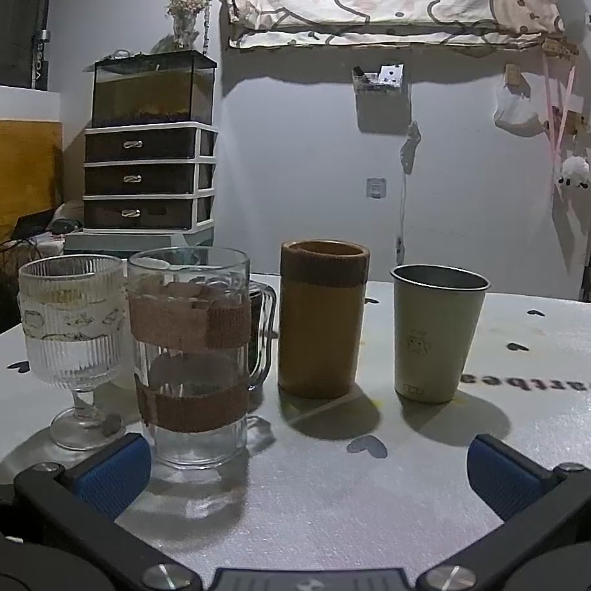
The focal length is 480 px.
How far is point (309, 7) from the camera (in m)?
1.070
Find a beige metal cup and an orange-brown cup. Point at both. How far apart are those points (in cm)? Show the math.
Beige metal cup: pixel (436, 299), depth ≈ 33.9 cm
Orange-brown cup: pixel (322, 272), depth ≈ 34.5 cm
Difference in the image plane ≈ 8.5 cm
Depth difference = 34.5 - 33.9 = 0.6 cm
Total distance = sqrt(difference in the image plane^2 + depth difference^2) = sqrt(8.5^2 + 0.6^2) = 8.5 cm
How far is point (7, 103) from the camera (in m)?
1.027
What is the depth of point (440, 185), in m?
1.222
